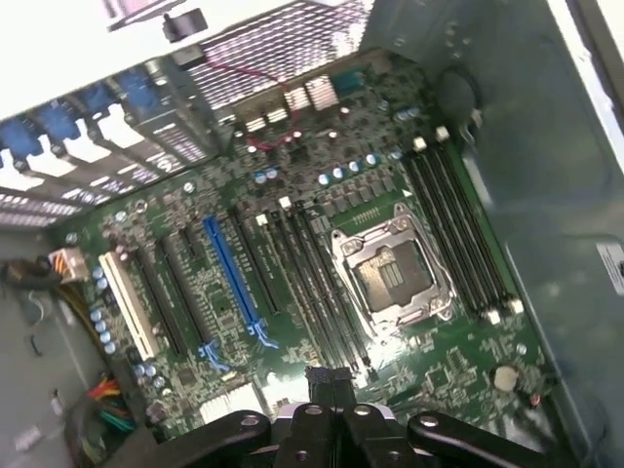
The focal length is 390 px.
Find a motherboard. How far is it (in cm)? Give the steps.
Pixel: (336, 246)
Endpoints: (131, 383), (485, 219)
Apparent size = √((485 − 131)² + (383 − 219)²) = 390 px
Real size ≈ 31.5 cm
Depth = focal length × real size ÷ apparent size = 390 × 31.5 ÷ 390 = 31.5 cm
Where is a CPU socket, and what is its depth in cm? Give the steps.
Pixel: (388, 265)
Endpoints: (351, 295), (435, 251)
Apparent size = √((435 − 351)² + (295 − 251)²) = 95 px
Real size ≈ 7.7 cm
Depth = focal length × real size ÷ apparent size = 390 × 7.7 ÷ 95 = 31.6 cm
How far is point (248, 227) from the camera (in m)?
0.310
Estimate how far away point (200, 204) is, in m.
0.310
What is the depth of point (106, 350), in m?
0.294
